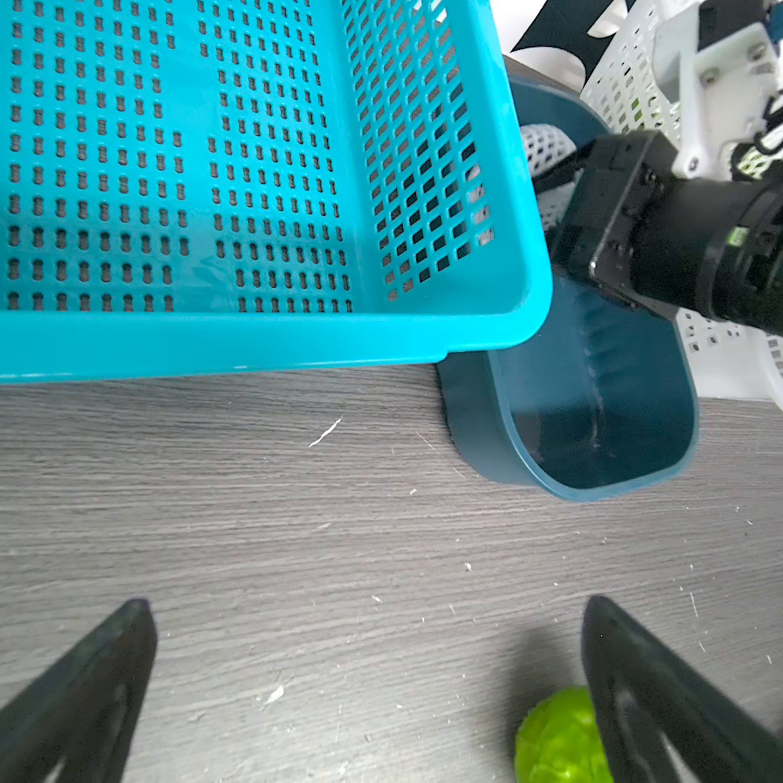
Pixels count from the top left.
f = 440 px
sideways offset the teal basket at x=28, y=188 vs gripper
Options: 15.5 cm to the right | 15.5 cm to the left
15.5 cm to the left
Give the along-axis distance from the fingertip plane to the teal basket at x=28, y=188.
Options: 54.3 cm | 15.8 cm | 8.5 cm | 29.3 cm
15.8 cm
How far should I advance the hand so its fingertips are level with the white perforated plastic basket at x=736, y=376?
Options: 7.2 cm | 18.0 cm | 4.6 cm | 11.4 cm
18.0 cm
left/right distance from the fingertips to the white perforated plastic basket at x=736, y=376
Options: 23.5 cm to the right | 23.5 cm to the left
23.5 cm to the right
